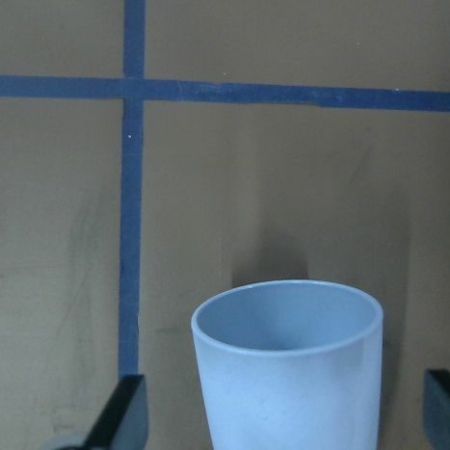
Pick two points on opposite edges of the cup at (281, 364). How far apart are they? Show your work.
Actual size ≈ 7.1 cm
Opposite edges: (198, 364), (382, 364)
Size in pixels = 382 - 198 = 184 px
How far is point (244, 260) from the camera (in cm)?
22.5
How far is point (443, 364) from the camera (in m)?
0.234
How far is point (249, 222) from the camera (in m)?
0.224
